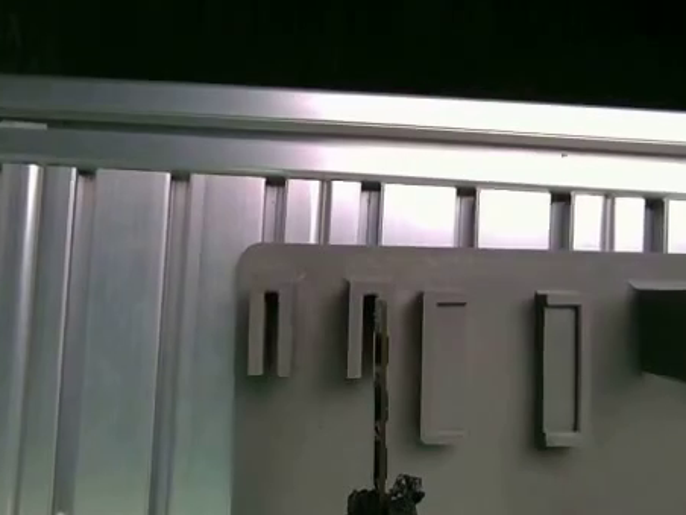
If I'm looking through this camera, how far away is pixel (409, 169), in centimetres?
25.0
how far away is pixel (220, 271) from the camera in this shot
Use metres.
0.246
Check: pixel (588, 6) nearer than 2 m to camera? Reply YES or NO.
YES
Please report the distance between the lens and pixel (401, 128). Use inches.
9.8
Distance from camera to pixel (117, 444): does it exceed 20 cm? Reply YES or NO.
YES
